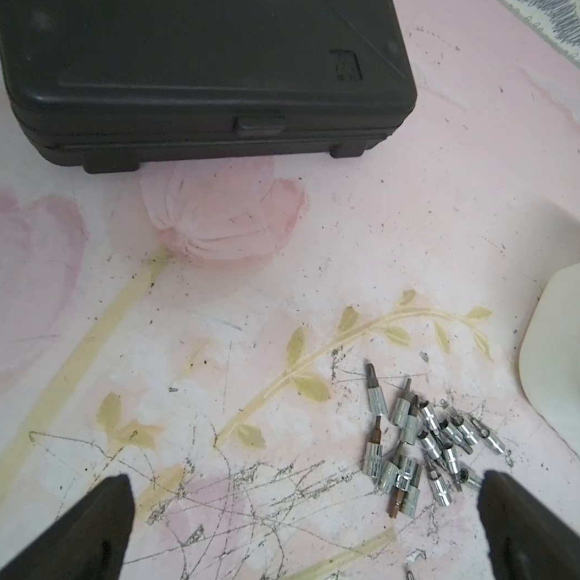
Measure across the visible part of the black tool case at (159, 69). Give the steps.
Real size ≈ 22.0 cm
Endpoints: (3, 69), (410, 69)
Apparent size = 410 − 3 = 407 px
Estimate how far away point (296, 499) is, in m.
0.23
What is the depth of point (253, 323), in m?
0.24
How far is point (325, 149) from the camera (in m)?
0.27
